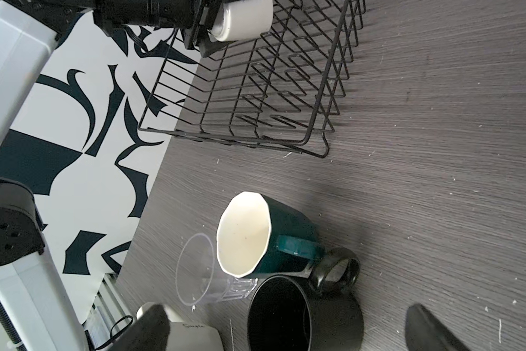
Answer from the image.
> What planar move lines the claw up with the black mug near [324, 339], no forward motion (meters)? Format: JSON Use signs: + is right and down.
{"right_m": 0.028, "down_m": 0.162}
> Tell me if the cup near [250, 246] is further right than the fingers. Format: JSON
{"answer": false}
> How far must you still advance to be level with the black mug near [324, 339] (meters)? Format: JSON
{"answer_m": 0.096}
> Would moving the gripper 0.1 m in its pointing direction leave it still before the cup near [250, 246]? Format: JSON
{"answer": true}
